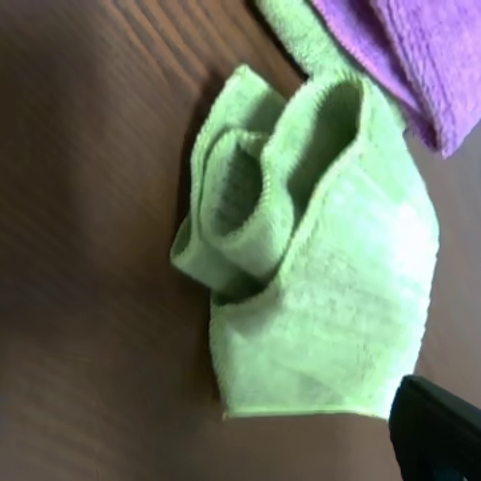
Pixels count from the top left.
- gap fingertips the purple cloth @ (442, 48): 0.19 meters
